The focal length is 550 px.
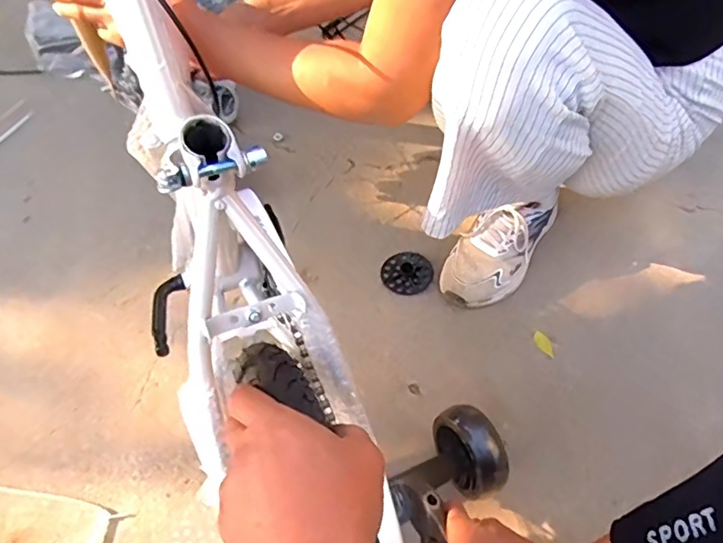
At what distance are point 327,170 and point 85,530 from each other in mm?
598

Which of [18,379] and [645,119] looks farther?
[18,379]

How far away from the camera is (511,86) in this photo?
0.418 m

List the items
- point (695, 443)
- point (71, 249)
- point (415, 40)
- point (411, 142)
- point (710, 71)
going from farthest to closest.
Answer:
point (411, 142) → point (71, 249) → point (695, 443) → point (710, 71) → point (415, 40)

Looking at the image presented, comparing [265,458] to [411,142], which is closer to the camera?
[265,458]

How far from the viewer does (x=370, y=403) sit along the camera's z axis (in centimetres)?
69.9

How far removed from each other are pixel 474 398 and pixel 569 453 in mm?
134

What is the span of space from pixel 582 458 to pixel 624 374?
0.136 metres

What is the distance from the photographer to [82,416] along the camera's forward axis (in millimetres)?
708

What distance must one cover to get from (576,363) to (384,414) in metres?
0.272

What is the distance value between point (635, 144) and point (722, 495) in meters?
0.359

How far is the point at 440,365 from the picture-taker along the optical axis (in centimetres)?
73.2

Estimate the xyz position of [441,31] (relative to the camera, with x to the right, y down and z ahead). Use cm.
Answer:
(6.8, -20.1, 45.5)

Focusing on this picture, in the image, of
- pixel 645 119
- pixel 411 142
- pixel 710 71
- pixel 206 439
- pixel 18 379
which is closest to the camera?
pixel 206 439

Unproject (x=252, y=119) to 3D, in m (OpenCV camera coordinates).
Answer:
(-0.186, -0.261, 0.962)

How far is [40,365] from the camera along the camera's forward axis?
74.3 cm

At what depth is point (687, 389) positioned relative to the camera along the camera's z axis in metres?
0.697

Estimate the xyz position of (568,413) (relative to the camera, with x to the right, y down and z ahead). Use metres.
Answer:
(0.269, 0.184, 0.693)

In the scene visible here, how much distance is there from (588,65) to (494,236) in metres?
0.361

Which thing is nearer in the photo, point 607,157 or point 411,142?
point 607,157

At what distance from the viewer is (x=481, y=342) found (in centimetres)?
74.3

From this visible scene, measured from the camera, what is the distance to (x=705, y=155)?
90.6cm

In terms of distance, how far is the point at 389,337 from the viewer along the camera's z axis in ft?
2.484
